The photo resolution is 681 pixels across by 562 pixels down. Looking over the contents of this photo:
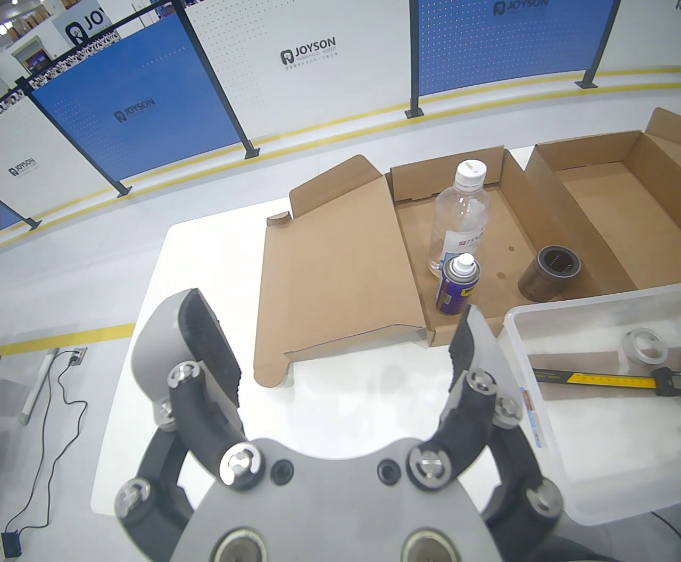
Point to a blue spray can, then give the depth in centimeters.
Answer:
(457, 284), 31.0 centimeters

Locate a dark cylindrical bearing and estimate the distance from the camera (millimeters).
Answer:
(550, 273), 307 millimeters

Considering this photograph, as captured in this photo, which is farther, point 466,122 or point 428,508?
point 466,122

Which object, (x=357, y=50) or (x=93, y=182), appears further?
(x=93, y=182)

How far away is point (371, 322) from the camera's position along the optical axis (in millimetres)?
348

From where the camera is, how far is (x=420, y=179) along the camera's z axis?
0.475 m

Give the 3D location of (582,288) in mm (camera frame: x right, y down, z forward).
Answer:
(323, -6, 316)

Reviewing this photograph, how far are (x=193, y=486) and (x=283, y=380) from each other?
0.615ft

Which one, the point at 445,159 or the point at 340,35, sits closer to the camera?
the point at 445,159

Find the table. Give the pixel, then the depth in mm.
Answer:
(344,383), 367 mm

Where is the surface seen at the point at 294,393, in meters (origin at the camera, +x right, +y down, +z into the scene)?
(-0.061, 0.150, 0.376)

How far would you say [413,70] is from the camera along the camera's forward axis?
6.111ft

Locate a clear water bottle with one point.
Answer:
(459,223)

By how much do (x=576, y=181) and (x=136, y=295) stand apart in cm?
224.7

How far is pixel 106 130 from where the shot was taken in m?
2.082

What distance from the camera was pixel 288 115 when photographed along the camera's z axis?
7.018 ft

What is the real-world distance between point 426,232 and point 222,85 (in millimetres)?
2325

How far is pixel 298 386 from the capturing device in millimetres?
379

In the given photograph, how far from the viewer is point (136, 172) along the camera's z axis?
2.473 metres

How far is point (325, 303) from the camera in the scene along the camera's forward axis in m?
0.400

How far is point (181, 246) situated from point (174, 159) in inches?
96.75
